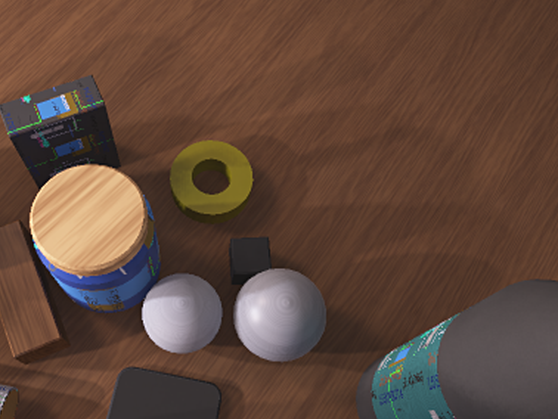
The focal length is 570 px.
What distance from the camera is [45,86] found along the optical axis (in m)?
0.49

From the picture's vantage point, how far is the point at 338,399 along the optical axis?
417 millimetres

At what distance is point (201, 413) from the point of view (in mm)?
390

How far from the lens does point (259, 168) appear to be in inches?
19.18

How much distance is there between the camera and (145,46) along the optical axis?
1.718 feet

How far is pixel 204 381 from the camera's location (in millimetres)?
401

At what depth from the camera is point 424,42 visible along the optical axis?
1.859ft

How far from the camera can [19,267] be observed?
392 millimetres

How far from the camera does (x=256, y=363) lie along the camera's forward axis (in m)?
0.42
